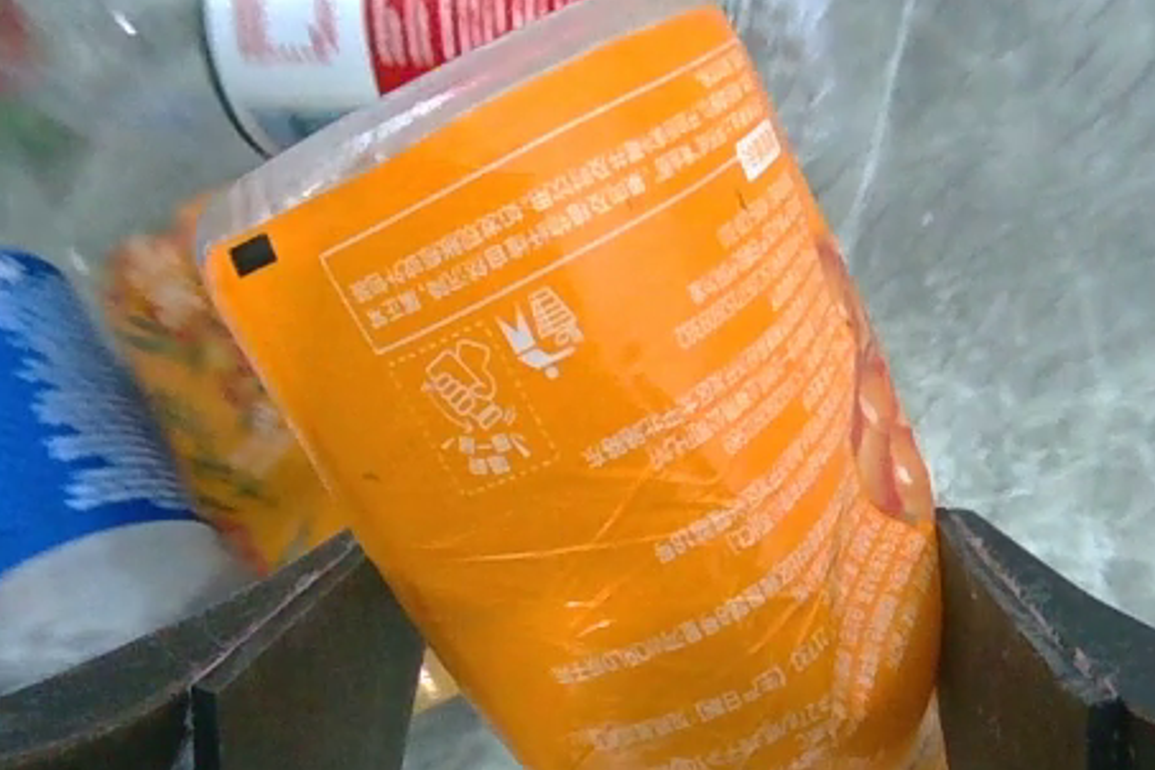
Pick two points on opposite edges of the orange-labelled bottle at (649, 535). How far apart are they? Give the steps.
Real span ~ 5.7 cm
Edges: (433, 649), (898, 405)
Span in the image = sqrt((898 - 433)**2 + (649 - 405)**2) = 525 px
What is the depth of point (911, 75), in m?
0.259
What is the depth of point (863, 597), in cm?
11.7
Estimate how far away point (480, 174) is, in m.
0.094
